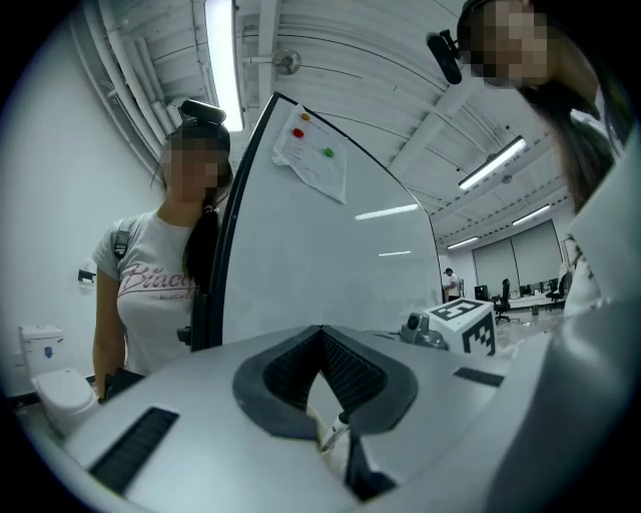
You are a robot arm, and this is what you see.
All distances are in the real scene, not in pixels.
Q: Estimate the distance that separates the spot at pixel (242,170) and the spot at pixel (420,222).
A: 89.2 cm
Q: Are the camera and the spot at pixel (332,214) less than 14 cm apart? Return a boolean.
A: false
Q: Give me the depth of the spot at pixel (373,296).
A: 36.5 cm
Q: Which of these is closer to the viewer: the spot at pixel (272,134) or the spot at pixel (388,292)?
A: the spot at pixel (272,134)
Q: Calculate the distance from the spot at pixel (272,134) to the spot at pixel (332,214).
A: 22.8 cm
Q: Distance of the spot at pixel (423,225) from the lens?
A: 80.5 cm
Q: Which sits further from the lens, the spot at pixel (242,170) or the spot at pixel (420,222)?
A: the spot at pixel (420,222)
Q: Can you estimate how far the spot at pixel (388,292) is from the spot at pixel (373,296)?
A: 8.1 cm
